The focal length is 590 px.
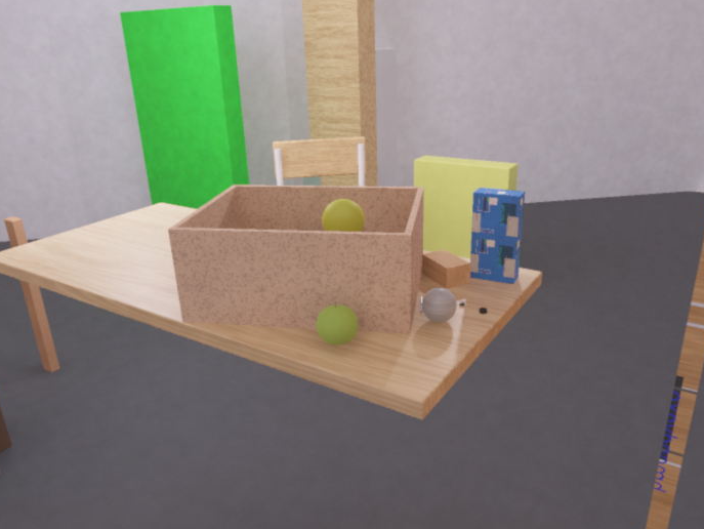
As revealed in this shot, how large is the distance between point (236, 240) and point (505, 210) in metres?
0.495

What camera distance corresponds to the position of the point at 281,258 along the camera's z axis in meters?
0.956

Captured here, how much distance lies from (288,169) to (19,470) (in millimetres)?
1572

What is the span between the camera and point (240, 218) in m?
1.261

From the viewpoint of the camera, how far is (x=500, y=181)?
2.873m

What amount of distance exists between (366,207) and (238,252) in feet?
1.095

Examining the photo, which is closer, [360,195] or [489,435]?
[360,195]

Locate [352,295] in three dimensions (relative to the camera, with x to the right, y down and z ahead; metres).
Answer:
(0.000, 0.051, 0.957)

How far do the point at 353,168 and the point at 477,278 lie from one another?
1.665 metres

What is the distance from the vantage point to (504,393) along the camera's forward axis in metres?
2.248

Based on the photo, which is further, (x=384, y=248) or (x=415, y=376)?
(x=384, y=248)

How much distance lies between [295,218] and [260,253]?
292 millimetres

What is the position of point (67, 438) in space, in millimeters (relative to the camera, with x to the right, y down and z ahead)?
(-1009, 615, 2082)

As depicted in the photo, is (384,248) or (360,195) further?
(360,195)

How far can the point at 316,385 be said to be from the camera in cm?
233.8

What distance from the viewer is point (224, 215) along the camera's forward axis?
1.180m

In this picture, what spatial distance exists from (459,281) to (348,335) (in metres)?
0.316

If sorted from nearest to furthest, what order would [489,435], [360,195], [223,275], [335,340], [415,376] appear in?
1. [415,376]
2. [335,340]
3. [223,275]
4. [360,195]
5. [489,435]

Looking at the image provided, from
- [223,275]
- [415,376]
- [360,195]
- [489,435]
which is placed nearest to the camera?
[415,376]

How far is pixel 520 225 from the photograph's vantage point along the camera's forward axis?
1.107m

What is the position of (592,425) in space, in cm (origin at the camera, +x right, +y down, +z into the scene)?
(83.7, 56.1, 204.6)

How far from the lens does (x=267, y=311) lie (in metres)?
0.996

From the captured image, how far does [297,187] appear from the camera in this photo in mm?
1212
